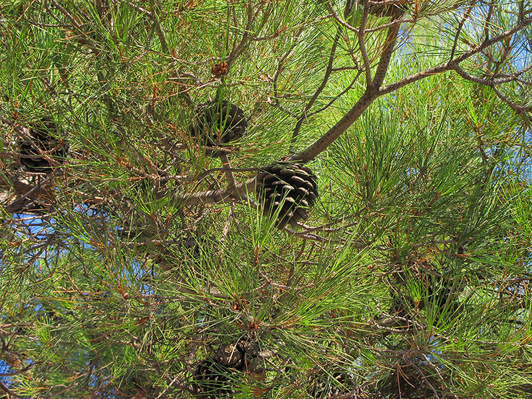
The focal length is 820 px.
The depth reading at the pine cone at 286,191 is 959 mm.
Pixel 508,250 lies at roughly 1067 mm from the camera.
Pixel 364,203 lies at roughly 1030 mm from the camera.
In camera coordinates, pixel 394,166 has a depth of 1030 mm.
